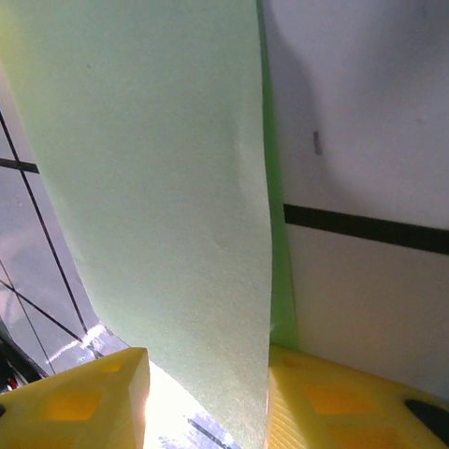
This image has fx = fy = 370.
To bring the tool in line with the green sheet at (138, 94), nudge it left.
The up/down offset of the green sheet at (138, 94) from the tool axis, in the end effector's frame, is 6.3 cm up.
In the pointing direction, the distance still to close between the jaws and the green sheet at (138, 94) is 1.8 cm.
